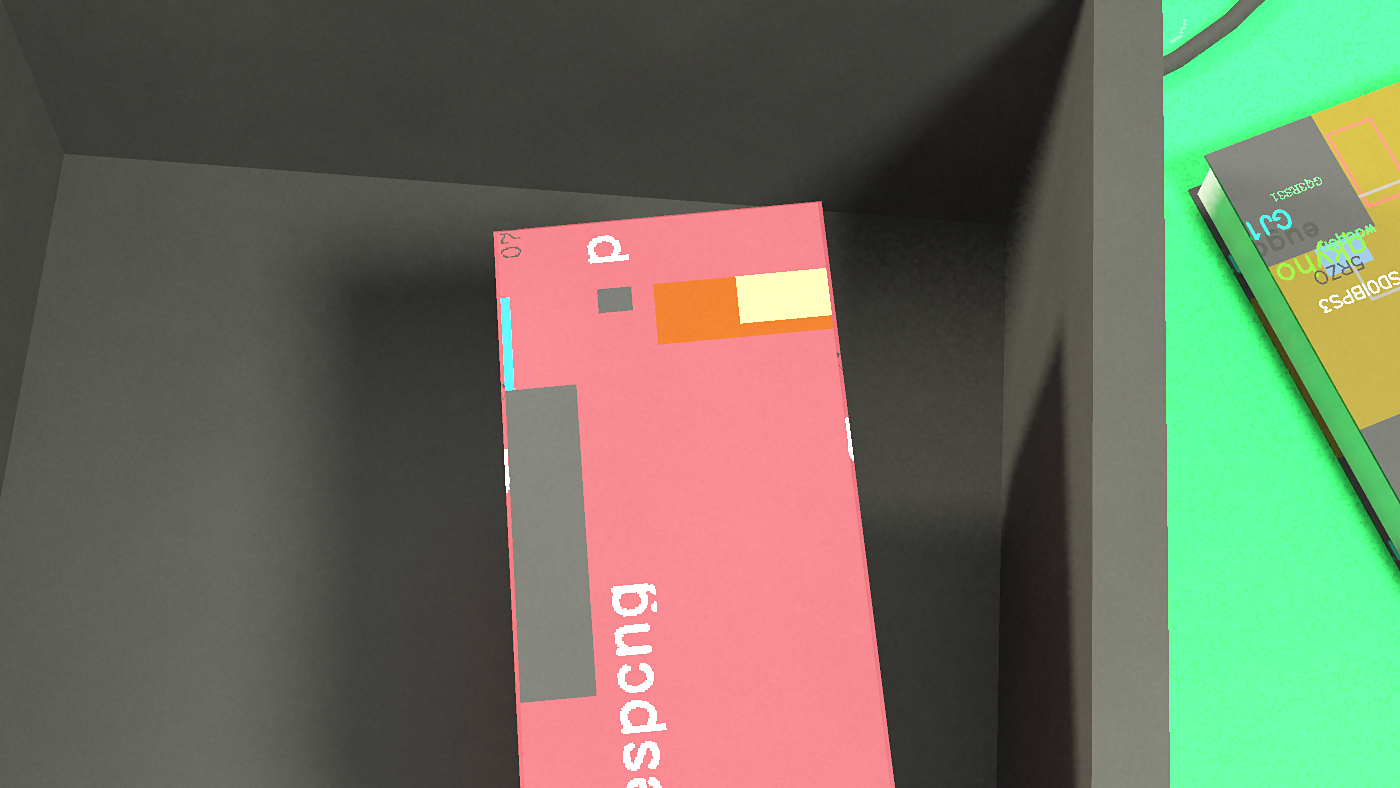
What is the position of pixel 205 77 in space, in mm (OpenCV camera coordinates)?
(-114, -73, 574)

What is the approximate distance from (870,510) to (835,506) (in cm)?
12.7

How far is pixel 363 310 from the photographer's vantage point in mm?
600

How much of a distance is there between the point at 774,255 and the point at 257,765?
172mm

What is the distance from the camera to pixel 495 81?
567 millimetres

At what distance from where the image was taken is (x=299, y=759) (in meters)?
0.56

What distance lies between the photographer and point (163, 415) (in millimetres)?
587

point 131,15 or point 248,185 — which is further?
point 248,185

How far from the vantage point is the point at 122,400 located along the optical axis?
1.930 feet

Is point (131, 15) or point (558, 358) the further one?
point (131, 15)

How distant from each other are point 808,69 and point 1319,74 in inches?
6.30

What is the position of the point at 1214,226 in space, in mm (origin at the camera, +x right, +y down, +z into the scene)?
(128, -42, 620)

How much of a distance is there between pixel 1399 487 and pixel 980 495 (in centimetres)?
9.6

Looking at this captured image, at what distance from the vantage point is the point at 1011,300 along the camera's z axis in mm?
596

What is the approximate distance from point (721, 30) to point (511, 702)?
157 mm

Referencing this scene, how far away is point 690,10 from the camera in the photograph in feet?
1.75

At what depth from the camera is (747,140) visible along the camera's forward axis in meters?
0.58

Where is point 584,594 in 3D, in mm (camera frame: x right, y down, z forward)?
(-21, 36, 453)

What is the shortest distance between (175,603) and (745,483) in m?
0.17

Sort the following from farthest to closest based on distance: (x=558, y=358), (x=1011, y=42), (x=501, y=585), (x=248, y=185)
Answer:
1. (x=248, y=185)
2. (x=501, y=585)
3. (x=1011, y=42)
4. (x=558, y=358)

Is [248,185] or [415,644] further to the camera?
[248,185]

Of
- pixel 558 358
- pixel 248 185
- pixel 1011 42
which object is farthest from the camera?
pixel 248 185

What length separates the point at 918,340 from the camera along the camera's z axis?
1.977ft
